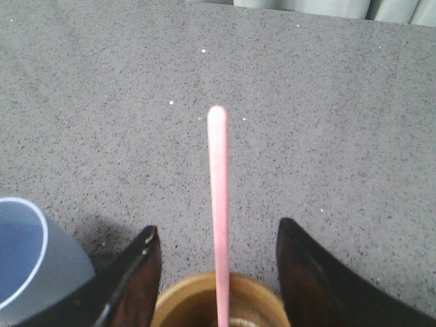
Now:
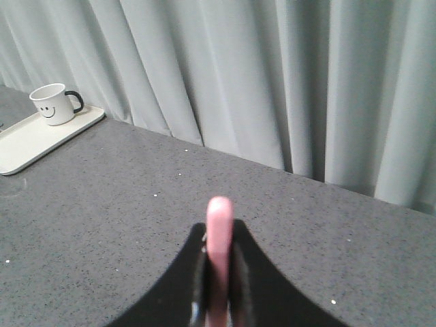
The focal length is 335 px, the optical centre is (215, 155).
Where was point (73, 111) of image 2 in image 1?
out of view
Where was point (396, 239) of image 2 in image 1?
[250, 42]
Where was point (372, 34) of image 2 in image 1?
out of view
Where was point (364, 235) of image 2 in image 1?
[219, 45]
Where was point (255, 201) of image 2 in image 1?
[104, 33]
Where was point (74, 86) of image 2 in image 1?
out of view
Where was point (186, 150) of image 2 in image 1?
out of view
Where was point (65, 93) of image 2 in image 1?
out of view
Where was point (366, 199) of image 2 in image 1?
[224, 9]
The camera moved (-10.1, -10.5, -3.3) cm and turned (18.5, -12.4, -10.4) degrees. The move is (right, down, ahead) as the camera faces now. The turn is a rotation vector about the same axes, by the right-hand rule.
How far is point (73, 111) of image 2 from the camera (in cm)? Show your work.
In image 1: out of view, so can't triangulate
Depth by eye ≈ 93.8 cm
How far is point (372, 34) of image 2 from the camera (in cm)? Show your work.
In image 1: out of view, so can't triangulate
Depth by eye ≈ 44.0 cm
